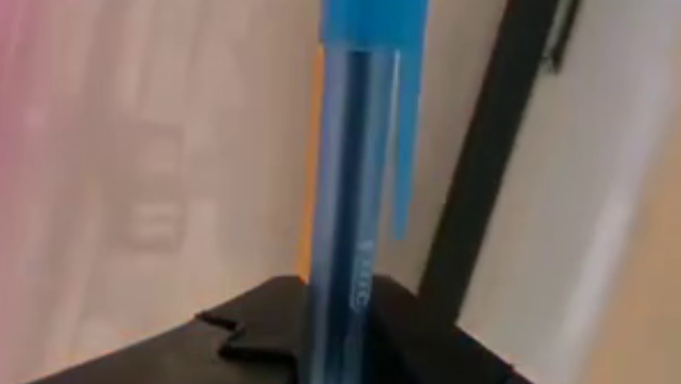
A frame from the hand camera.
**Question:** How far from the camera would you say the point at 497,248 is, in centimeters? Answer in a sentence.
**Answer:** The distance between the lens and the point at 497,248 is 16.5cm.

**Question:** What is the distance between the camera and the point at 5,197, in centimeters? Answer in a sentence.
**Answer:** The camera is separated from the point at 5,197 by 15.7cm.

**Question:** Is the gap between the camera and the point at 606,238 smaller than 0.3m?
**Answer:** Yes.

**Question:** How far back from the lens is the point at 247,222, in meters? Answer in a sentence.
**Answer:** From where the picture was taken, the point at 247,222 is about 0.161m away.

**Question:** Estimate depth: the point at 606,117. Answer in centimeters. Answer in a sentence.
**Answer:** Seen from the camera, the point at 606,117 lies at a depth of 16.2cm.

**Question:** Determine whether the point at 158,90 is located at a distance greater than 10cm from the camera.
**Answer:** Yes.

